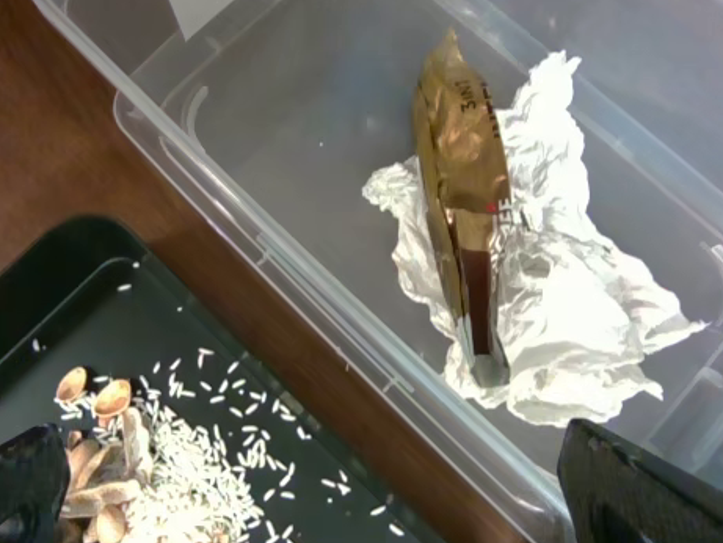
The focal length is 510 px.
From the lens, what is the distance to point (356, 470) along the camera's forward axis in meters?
0.235

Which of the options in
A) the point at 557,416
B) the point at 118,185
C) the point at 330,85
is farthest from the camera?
the point at 330,85

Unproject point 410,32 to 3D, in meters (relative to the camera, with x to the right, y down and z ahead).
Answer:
(0.027, -0.134, 0.287)

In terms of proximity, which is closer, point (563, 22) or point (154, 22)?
point (154, 22)

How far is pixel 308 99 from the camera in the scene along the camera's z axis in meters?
0.272

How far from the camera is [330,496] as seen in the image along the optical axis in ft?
0.756

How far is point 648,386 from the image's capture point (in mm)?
238

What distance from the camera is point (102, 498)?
207 mm

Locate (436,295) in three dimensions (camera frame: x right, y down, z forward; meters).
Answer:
(0.034, 0.011, 0.237)

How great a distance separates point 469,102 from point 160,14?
0.152 metres

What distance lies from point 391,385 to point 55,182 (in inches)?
7.89

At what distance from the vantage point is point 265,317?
0.247 m

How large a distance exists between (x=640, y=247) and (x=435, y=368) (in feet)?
0.401

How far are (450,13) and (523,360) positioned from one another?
197 millimetres

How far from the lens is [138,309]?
240mm

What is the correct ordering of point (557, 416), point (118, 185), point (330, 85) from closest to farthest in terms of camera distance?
point (557, 416), point (118, 185), point (330, 85)

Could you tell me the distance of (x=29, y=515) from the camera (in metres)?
0.079

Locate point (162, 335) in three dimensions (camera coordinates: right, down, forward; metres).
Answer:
(-0.096, 0.031, 0.238)

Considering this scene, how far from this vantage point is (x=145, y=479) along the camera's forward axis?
21.8cm

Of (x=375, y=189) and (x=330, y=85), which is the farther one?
(x=330, y=85)

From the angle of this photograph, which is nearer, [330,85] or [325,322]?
[325,322]

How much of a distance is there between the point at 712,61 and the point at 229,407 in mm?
257

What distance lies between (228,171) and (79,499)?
166 mm
